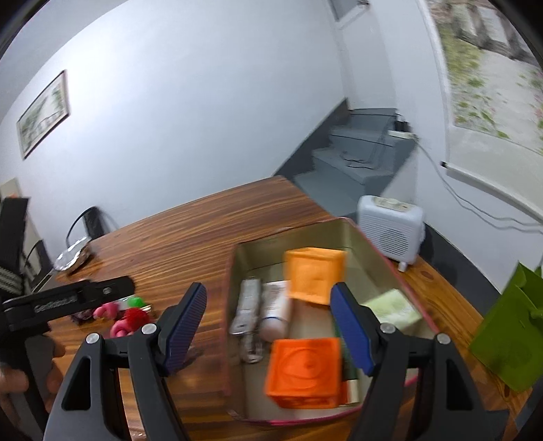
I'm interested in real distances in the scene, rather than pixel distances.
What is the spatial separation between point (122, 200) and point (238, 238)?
1979mm

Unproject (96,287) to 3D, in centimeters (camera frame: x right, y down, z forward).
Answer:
(-12.4, 4.6, 10.8)

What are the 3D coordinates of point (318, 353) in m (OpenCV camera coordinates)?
(0.037, 0.103, 0.139)

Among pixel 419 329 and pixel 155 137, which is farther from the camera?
pixel 155 137

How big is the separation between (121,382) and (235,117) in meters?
1.867

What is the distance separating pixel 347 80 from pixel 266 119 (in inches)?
34.08

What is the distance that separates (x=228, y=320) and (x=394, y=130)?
4.669 feet

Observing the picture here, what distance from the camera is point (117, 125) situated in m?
1.461

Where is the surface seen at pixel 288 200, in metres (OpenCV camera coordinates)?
(0.044, -0.052, 0.558)

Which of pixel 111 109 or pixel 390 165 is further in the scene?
pixel 111 109

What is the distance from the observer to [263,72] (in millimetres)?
1521

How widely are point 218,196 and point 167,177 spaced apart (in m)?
1.348

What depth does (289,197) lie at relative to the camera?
57.9cm

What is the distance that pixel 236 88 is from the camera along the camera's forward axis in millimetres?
1550

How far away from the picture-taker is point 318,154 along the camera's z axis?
1797mm

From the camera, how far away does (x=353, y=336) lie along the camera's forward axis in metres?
0.077

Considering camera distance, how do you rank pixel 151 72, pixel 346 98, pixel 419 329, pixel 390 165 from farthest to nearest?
pixel 346 98 > pixel 151 72 > pixel 390 165 > pixel 419 329

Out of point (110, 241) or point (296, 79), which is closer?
point (110, 241)

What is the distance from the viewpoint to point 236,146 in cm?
177.5

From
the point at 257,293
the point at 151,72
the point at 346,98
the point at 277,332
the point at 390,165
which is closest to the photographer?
the point at 277,332

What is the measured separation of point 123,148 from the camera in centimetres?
156.7

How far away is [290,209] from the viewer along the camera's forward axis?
509 millimetres

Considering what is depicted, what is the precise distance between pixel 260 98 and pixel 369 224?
1.497 metres
